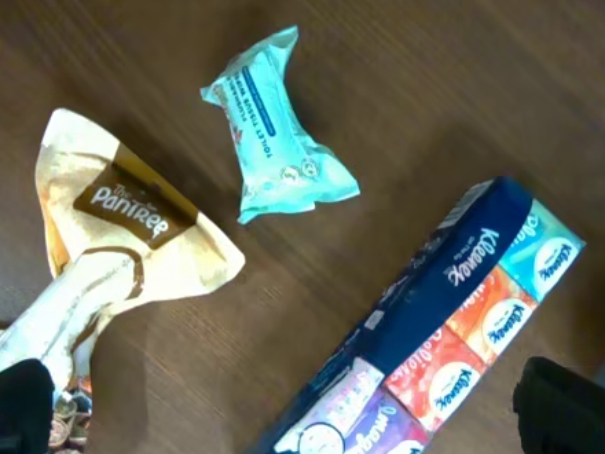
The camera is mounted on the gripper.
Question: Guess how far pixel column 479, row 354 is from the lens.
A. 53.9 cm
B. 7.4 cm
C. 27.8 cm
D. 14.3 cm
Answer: C.

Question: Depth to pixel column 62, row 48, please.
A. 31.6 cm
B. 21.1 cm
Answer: A.

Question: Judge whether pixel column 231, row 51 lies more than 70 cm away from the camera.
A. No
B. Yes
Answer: A.

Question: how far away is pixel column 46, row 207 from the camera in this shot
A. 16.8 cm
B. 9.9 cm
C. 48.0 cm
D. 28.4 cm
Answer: D.

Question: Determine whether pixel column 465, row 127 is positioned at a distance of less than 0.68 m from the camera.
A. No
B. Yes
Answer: B.

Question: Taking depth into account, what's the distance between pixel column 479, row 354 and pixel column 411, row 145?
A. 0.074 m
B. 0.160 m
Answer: B.

